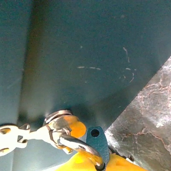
(1) What left-right and up-down translation of the end effector aligns it with the dark teal box near (x=72, y=51), leaving depth alone?
Solution: left: 1.0 centimetres, up: 6.4 centimetres
(2) displacement to the teal padlock near (x=96, y=138), fingertip origin, gripper axes
Solution: left: 0.5 centimetres, up: 1.6 centimetres, forward: 0.2 centimetres
(3) How far away from the viewer does the dark teal box near (x=72, y=51) sit?
Solution: 5.2 centimetres
